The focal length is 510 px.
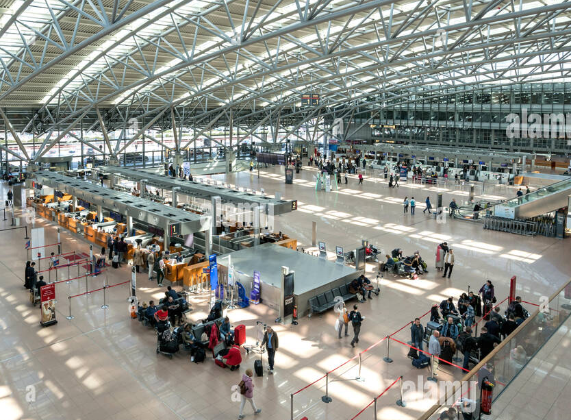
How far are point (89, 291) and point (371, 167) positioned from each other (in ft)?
146

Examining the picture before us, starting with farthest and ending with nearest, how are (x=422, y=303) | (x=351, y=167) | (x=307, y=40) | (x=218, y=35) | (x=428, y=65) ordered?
(x=351, y=167), (x=428, y=65), (x=307, y=40), (x=218, y=35), (x=422, y=303)

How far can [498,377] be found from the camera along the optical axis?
8.75m

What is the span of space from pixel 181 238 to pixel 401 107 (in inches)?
2210

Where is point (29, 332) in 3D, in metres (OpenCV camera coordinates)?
(-7.04, 3.37, 13.31)

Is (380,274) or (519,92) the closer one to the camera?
(380,274)

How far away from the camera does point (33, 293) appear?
50.1 feet

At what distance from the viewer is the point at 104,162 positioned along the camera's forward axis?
5217cm

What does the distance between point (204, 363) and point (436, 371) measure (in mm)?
5506

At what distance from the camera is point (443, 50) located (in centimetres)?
2973

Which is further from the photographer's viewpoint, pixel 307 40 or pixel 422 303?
pixel 307 40

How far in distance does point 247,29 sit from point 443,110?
51153mm

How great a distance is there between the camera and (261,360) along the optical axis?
39.6 ft

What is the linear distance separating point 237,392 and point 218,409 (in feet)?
2.48

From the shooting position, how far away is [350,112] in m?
73.3

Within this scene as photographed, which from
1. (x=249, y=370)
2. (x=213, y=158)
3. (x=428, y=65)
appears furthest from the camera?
(x=213, y=158)

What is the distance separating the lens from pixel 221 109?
5491 cm

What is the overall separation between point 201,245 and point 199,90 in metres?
19.2

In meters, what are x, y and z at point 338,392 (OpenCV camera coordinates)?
(1.15, 4.00, 11.09)

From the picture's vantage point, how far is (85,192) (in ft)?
79.9

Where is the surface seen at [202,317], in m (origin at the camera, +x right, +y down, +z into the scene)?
(-2.52, 3.25, 15.10)

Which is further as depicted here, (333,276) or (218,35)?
(218,35)

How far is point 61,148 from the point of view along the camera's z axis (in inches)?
1962
